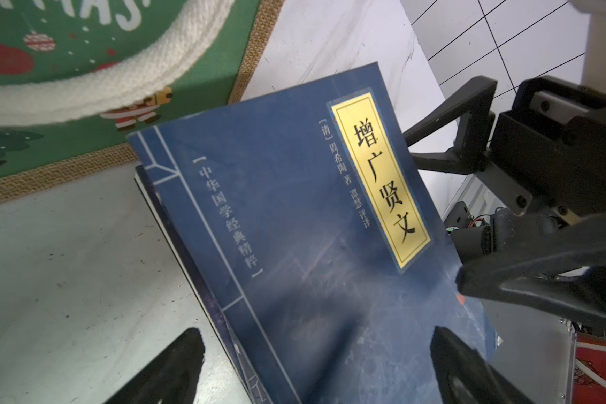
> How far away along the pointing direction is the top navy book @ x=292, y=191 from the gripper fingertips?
About 33mm.
